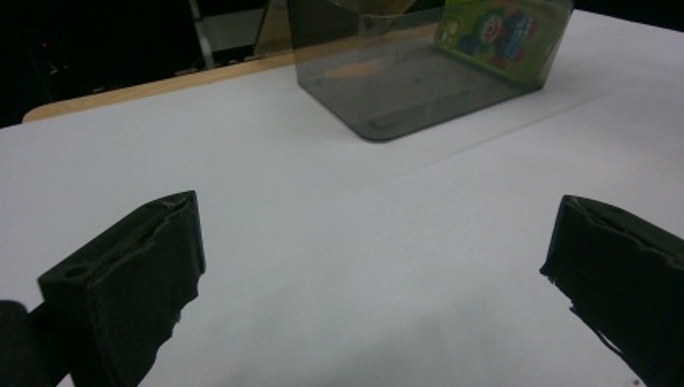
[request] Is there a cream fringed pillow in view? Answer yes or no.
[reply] no
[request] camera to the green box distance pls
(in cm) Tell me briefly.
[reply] Roughly 28.4 cm.
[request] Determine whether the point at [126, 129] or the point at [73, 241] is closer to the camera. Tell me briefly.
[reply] Going with the point at [73, 241].
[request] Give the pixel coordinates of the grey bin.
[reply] [420, 89]
